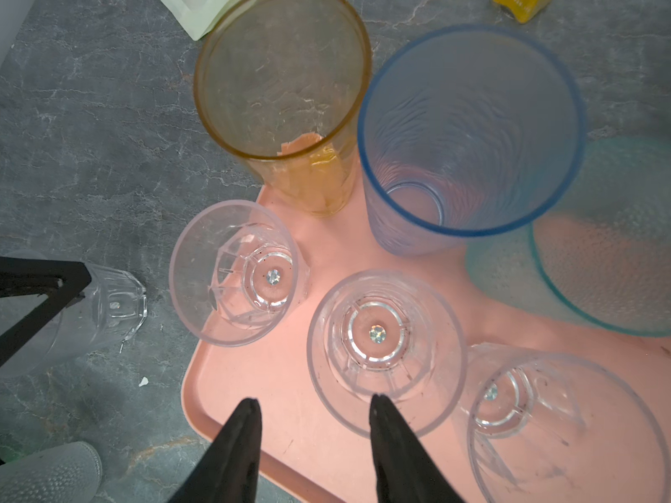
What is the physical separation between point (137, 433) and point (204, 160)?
255 mm

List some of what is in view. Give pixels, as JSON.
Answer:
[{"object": "short glass", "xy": [377, 335]}]

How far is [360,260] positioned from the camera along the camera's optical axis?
0.823 feet

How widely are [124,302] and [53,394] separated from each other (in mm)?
132

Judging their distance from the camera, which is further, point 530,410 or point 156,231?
point 156,231

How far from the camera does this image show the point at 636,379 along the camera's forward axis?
0.223 m

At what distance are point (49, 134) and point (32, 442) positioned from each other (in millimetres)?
315

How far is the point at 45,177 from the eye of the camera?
29.7 cm

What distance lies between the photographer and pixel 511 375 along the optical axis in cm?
22.9

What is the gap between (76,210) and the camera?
11.33 inches

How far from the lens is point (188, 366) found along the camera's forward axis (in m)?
0.241

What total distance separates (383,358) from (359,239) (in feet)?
0.312

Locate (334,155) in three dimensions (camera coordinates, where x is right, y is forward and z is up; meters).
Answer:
(-0.001, 0.132, 0.042)

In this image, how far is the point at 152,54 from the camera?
0.998ft

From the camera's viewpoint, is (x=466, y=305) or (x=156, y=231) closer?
(x=466, y=305)

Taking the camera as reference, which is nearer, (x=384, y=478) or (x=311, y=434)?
(x=384, y=478)

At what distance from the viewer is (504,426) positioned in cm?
22.6

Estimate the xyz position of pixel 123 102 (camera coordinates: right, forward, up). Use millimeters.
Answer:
(-240, 300, 158)
